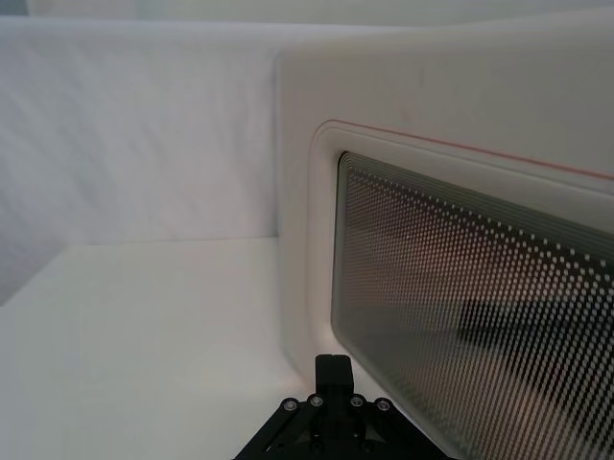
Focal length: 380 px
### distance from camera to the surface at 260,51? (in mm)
474 millimeters

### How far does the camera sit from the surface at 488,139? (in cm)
12.1 centimeters

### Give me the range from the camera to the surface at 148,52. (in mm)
457 millimeters

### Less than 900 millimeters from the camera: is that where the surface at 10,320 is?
yes

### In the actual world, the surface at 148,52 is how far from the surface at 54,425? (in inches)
15.9 inches

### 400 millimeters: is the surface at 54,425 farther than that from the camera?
no

